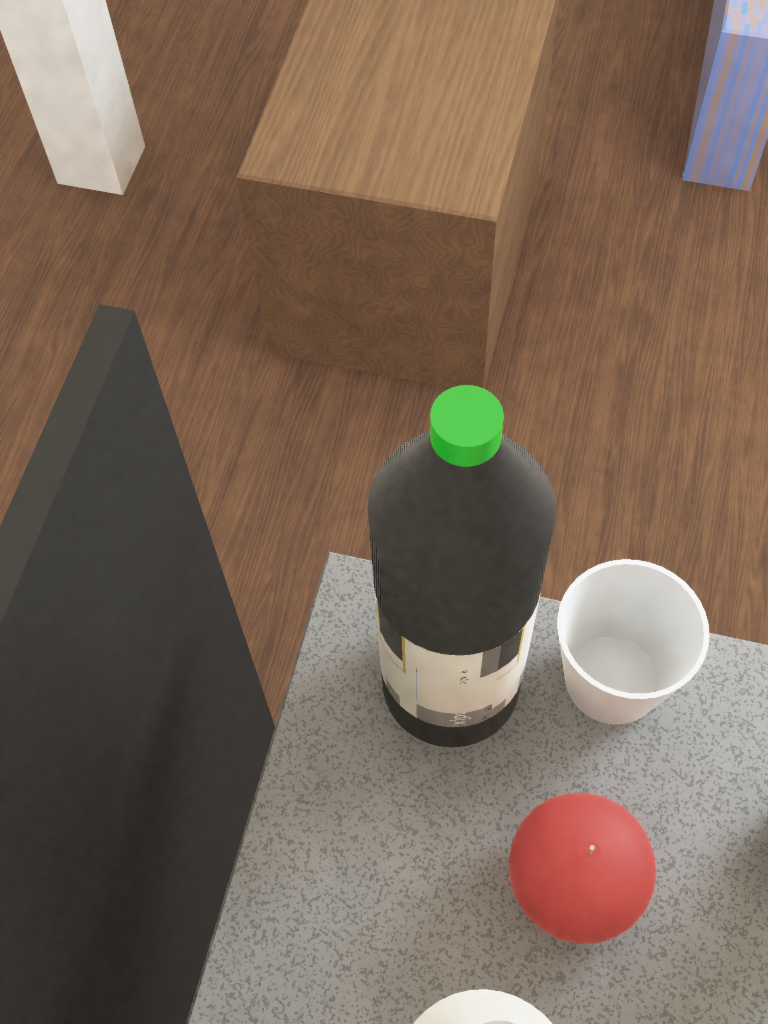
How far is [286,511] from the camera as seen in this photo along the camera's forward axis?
1.77 meters

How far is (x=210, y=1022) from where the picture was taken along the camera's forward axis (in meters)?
0.68

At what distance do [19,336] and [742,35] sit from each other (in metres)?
1.19

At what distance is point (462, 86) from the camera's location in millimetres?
1618

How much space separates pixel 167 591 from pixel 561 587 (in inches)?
38.77

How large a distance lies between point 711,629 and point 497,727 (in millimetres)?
991

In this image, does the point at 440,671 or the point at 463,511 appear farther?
the point at 440,671

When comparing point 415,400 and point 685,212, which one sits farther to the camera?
point 685,212

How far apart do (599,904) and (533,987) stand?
3.21 inches

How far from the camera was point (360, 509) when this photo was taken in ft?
5.79

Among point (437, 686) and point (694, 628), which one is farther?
point (694, 628)

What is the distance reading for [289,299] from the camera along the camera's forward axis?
1.76 m

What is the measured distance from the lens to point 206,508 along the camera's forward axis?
177.4 cm

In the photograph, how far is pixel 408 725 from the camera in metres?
0.74

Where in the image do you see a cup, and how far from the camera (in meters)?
(629, 639), 0.776 meters

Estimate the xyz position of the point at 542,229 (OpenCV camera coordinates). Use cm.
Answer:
(26.2, -46.7, 200.5)

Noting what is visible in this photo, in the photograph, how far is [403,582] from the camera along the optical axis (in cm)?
56.0

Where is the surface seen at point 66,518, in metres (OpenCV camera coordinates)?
(-0.159, 0.003, 0.607)
